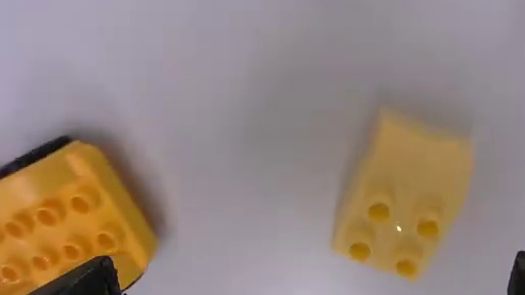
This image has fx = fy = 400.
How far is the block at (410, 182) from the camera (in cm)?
13.6
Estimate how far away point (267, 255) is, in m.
0.17
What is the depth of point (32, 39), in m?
0.14
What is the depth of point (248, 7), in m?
0.13
